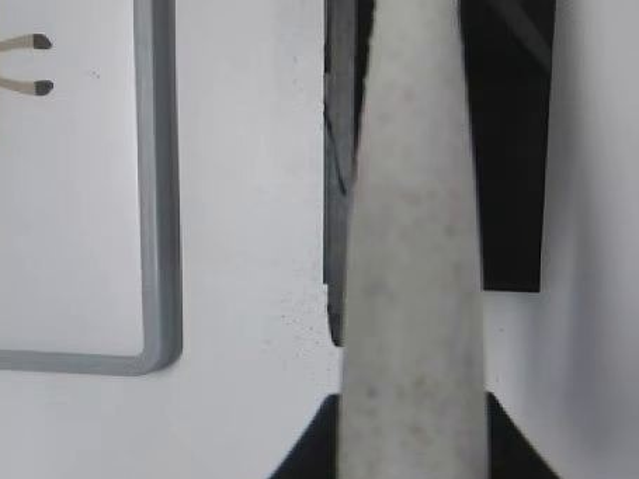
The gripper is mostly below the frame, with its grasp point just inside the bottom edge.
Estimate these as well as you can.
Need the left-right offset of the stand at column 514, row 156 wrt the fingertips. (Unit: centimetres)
right 3.8 centimetres
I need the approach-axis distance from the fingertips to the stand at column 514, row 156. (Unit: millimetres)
135 millimetres
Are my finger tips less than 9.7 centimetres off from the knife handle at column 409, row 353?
yep
